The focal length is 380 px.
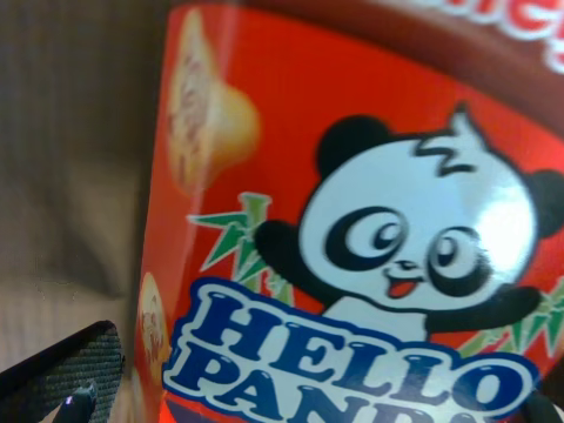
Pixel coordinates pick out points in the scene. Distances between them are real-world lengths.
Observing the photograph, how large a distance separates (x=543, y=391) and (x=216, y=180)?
7.4cm

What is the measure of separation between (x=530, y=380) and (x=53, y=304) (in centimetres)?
11.9

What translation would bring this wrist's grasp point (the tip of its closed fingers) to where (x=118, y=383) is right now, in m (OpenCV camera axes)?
(-0.045, 0.009, 0.002)

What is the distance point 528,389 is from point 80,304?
0.11 m

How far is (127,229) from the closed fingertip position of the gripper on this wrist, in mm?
53

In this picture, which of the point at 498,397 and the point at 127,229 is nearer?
the point at 498,397

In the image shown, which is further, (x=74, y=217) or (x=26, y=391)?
(x=74, y=217)

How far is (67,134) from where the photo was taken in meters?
0.09

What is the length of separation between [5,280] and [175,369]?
73 millimetres

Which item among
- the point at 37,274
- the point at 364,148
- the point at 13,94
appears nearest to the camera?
the point at 364,148

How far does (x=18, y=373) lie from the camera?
6.9cm

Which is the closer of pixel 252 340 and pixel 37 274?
pixel 252 340

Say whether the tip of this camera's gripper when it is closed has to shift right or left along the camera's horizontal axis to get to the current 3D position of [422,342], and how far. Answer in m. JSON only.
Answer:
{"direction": "right", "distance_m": 0.019}

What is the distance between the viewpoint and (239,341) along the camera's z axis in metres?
0.06

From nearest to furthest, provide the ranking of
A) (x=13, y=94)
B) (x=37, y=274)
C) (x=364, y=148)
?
(x=364, y=148)
(x=13, y=94)
(x=37, y=274)

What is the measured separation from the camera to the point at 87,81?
8.3 centimetres

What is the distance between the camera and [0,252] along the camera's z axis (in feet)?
0.34

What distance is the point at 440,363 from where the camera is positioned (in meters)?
0.06

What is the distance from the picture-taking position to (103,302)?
110 millimetres

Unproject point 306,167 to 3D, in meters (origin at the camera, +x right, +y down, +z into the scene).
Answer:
(0.003, -0.006, 0.053)

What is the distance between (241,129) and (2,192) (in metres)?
0.08

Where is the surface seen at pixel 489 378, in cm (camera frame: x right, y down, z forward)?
(3.6, 2.9, 6.3)

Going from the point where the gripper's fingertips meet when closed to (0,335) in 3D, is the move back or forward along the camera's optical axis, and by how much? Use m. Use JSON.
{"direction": "forward", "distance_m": 0.024}

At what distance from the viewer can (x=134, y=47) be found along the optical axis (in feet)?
0.26

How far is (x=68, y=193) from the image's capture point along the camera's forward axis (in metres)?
0.10

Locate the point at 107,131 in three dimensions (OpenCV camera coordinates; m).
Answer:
(-0.039, -0.018, 0.087)

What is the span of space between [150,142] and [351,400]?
6.7 cm
